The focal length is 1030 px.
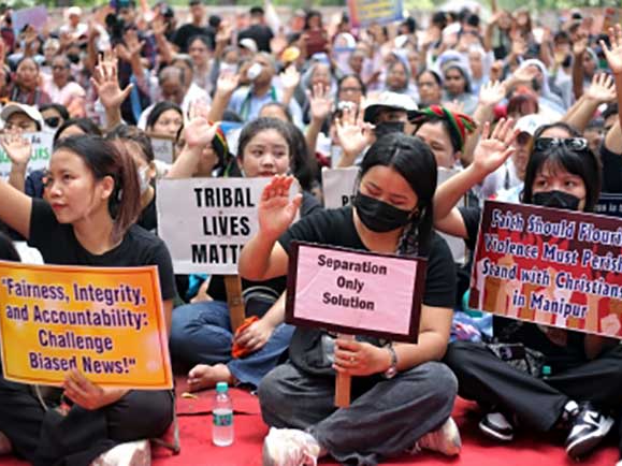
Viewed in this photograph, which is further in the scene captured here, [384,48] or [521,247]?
[384,48]

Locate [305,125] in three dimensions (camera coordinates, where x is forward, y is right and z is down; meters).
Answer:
(10.41, -0.05, -1.09)

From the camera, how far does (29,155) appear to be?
17.8 feet

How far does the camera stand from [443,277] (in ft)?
14.0

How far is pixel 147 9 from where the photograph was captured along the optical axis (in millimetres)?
16775

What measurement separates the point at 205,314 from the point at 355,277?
163 centimetres

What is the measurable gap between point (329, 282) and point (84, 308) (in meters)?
0.91

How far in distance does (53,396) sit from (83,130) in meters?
2.25

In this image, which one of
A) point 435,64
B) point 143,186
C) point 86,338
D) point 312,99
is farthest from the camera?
point 435,64

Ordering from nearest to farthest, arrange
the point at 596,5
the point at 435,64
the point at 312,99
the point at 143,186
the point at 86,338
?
the point at 86,338 < the point at 143,186 < the point at 312,99 < the point at 435,64 < the point at 596,5

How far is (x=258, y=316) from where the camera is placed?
531 cm

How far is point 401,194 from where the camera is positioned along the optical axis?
4.10 m

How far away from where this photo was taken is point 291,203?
12.6ft

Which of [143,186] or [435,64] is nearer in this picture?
[143,186]

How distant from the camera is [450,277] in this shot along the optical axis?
169 inches

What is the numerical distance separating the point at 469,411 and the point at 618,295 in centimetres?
93

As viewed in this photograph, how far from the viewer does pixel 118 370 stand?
3.75 metres

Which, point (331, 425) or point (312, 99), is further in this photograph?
point (312, 99)

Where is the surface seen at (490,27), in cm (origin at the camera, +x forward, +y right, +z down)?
(1425, 249, -285)

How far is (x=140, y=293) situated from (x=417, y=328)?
1023 millimetres

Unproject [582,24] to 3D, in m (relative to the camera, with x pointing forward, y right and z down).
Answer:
(10.54, 2.79, -2.14)

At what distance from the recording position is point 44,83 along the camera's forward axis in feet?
35.8

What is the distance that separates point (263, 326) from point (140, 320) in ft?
3.92
